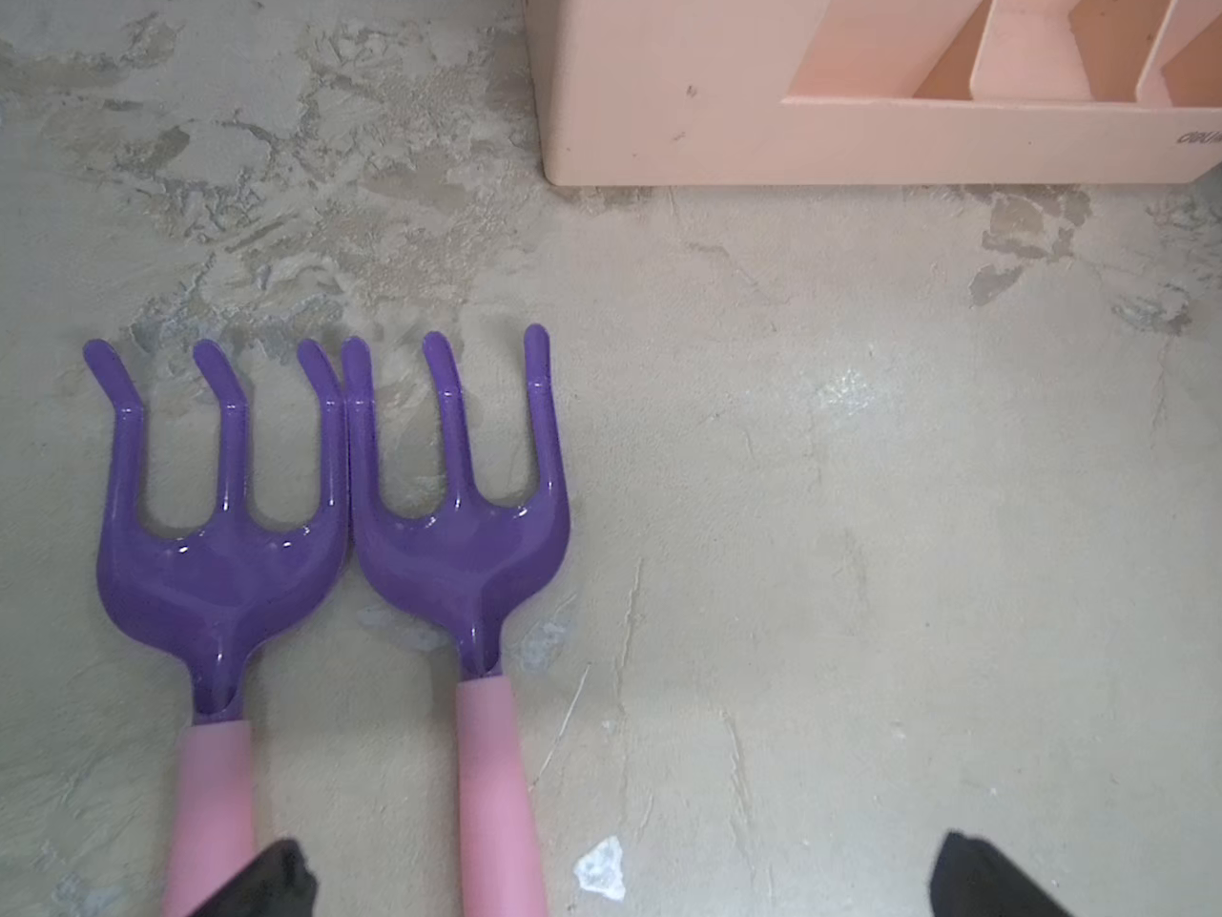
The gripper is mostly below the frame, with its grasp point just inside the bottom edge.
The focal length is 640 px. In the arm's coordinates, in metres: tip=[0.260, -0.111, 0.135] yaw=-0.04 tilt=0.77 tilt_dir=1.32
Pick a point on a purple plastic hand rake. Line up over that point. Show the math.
Purple plastic hand rake: pixel (207, 593)
Going straight down, the gripper lands at: (561, 783)
Offset right in the picture ≈ -0.110 m
Offset up in the picture ≈ 0.055 m
Picture right, in the arm's axes = (cos(yaw), sin(yaw)) = (cos(-0.04), sin(-0.04)) = (0.999, -0.040)
Picture up, in the arm's axes = (-sin(yaw), cos(yaw)) = (0.040, 0.999)
Move = offset right × picture right + offset up × picture up = -0.110 × (0.999, -0.040) + 0.055 × (0.040, 0.999) = (-0.108, 0.059) m
New position = tip + move = (0.260, -0.111) + (-0.108, 0.059) = (0.152, -0.052) m
Length of the move = √((-0.108)² + 0.059²) = 0.123 m
Lined up to begin with (within 0.02 m)? 0.123 ≥ 0.02, so no
